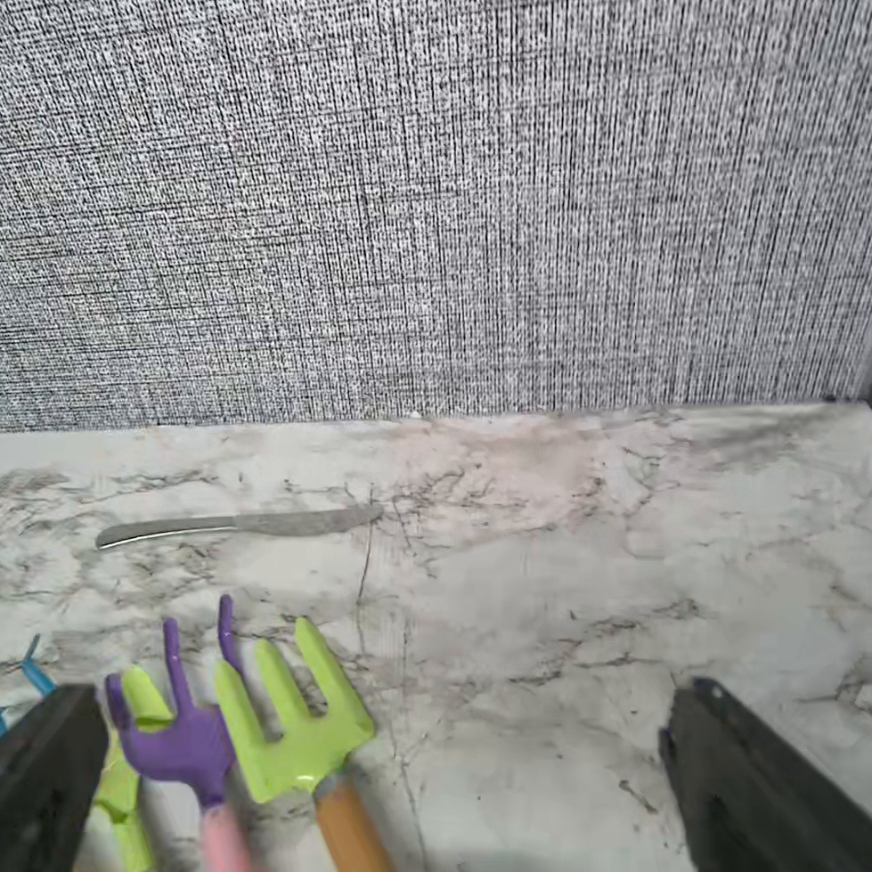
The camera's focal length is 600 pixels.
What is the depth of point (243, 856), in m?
0.286
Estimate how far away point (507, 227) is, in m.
0.471
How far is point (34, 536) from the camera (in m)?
0.498
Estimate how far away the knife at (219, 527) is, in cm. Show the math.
True span ≈ 22.7 cm
Opposite edges: (97, 536), (378, 517)
Span in pixels = √((378 - 97)² + (536 - 517)²) = 282 px
Distance = focal length · true span / span in pixels = 600 · 22.7 / 282 = 48.3 cm
